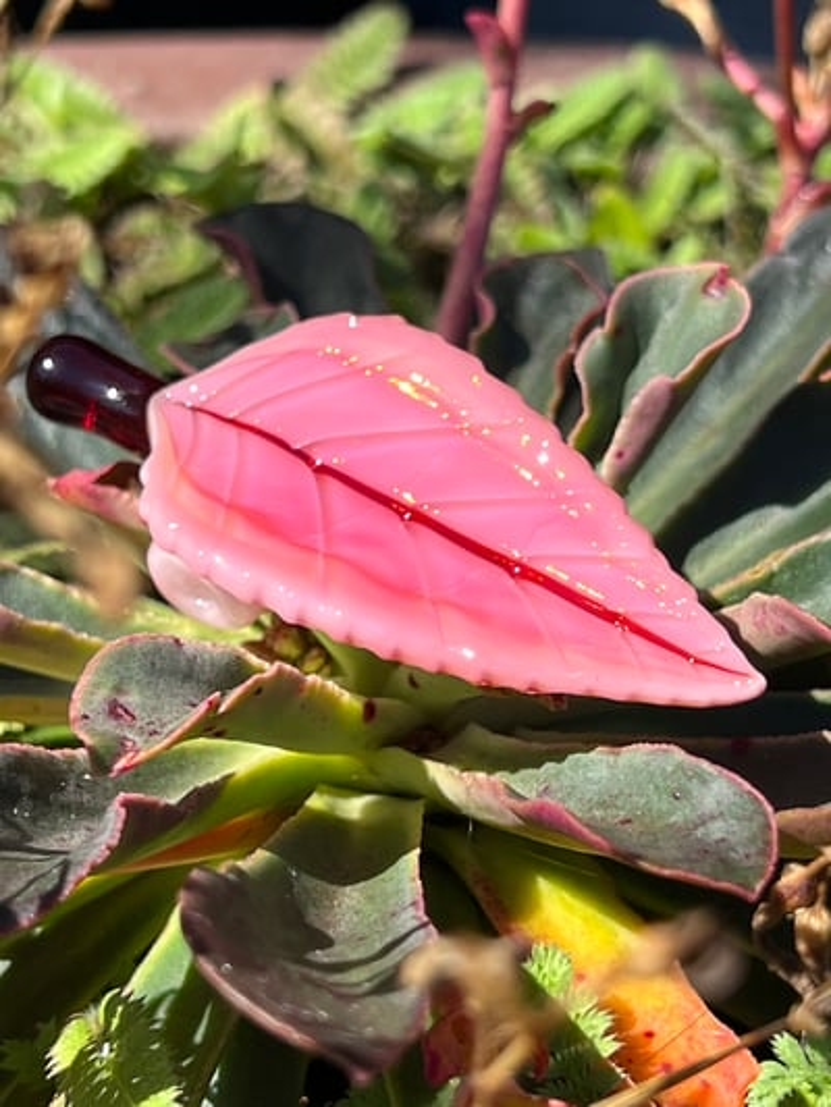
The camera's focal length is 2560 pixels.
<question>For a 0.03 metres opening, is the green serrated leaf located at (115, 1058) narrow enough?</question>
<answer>Yes</answer>
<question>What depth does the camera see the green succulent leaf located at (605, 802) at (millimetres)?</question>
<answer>292 millimetres</answer>
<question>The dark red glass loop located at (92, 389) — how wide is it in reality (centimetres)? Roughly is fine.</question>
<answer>1 centimetre</answer>
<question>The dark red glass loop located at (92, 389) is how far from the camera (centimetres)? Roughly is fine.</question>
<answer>31 centimetres</answer>
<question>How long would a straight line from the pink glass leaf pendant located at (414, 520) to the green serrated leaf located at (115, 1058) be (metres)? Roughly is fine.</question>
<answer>0.07 metres</answer>
